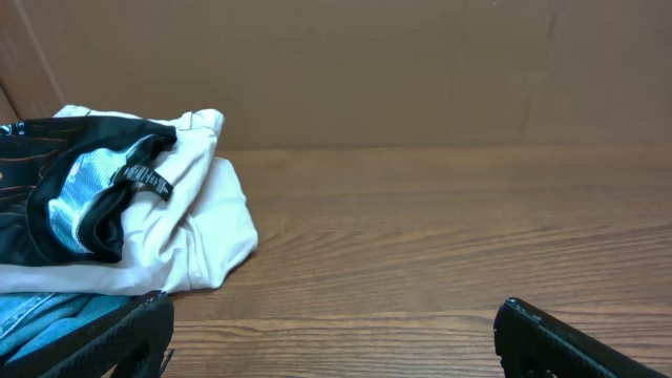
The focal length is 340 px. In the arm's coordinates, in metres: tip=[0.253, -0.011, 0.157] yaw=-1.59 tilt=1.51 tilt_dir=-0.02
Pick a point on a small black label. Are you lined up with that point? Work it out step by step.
Small black label: pixel (141, 173)
Going straight down, the gripper lands: below the image
Gap right in the image ~ -0.180 m
Gap up in the image ~ 0.215 m
Image right, in the arm's axes = (cos(yaw), sin(yaw)) = (cos(-1.59), sin(-1.59)) = (-0.019, -1.000)
Image up, in the arm's axes = (-sin(yaw), cos(yaw)) = (1.000, -0.019)
Move = gap right * image right + gap up * image up = -0.180 * (-0.019, -1.000) + 0.215 * (1.000, -0.019) = (0.218, 0.176) m
Goal = tip + move = (0.253, -0.011) + (0.218, 0.176) = (0.471, 0.165) m
Distance to move = sqrt(0.218**2 + 0.176**2) = 0.280 m
Lined up (within 0.02 m)? 0.280 >= 0.02, so no
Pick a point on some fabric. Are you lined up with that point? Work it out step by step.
Fabric: pixel (45, 145)
Going straight down, the gripper lands: below the image
Gap right in the image ~ -0.282 m
Gap up in the image ~ 0.241 m
Image right, in the arm's axes = (cos(yaw), sin(yaw)) = (cos(-1.59), sin(-1.59)) = (-0.019, -1.000)
Image up, in the arm's axes = (-sin(yaw), cos(yaw)) = (1.000, -0.019)
Move = gap right * image right + gap up * image up = -0.282 * (-0.019, -1.000) + 0.241 * (1.000, -0.019) = (0.246, 0.277) m
Goal = tip + move = (0.253, -0.011) + (0.246, 0.277) = (0.499, 0.266) m
Distance to move = sqrt(0.246**2 + 0.277**2) = 0.370 m
Lined up (within 0.02 m)? 0.370 >= 0.02, so no
